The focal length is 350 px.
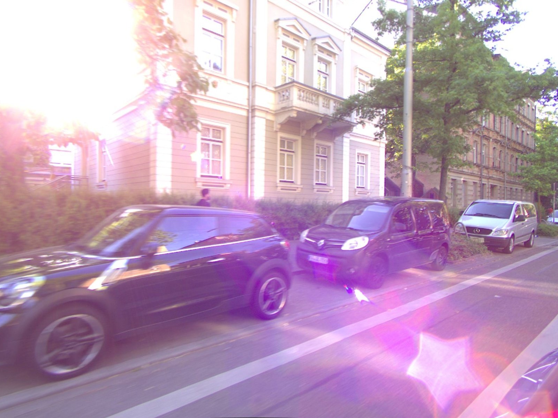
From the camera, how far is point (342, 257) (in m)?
6.66

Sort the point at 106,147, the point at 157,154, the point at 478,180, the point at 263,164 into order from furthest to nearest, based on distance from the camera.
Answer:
the point at 478,180 > the point at 106,147 > the point at 263,164 > the point at 157,154

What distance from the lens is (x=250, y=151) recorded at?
42.8ft

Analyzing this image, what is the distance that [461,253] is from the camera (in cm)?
1072

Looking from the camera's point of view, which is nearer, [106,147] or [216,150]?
[216,150]

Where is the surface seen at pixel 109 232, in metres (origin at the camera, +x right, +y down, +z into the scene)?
(-1.96, 0.26, 3.87)

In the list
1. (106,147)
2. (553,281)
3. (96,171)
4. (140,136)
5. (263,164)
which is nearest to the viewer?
(553,281)

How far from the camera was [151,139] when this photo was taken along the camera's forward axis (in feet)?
35.5

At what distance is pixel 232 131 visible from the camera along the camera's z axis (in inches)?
497

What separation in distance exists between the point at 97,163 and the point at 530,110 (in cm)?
4780

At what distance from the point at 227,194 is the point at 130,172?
12.0 ft

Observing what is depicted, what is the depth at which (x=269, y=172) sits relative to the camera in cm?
1362

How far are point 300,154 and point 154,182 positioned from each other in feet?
21.5

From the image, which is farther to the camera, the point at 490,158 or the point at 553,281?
the point at 490,158

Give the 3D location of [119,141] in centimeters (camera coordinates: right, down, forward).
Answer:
(-627, -256, 1315)

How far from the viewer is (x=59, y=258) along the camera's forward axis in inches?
131

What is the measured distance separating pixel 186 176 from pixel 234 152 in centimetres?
219

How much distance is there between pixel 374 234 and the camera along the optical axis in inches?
273

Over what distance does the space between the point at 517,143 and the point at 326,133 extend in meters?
33.1

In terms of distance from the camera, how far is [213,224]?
14.2 ft

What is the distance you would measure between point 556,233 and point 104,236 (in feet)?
79.6

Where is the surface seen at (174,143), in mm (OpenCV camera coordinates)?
(-3401, -2046, 10990)

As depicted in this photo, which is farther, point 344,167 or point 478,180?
point 478,180
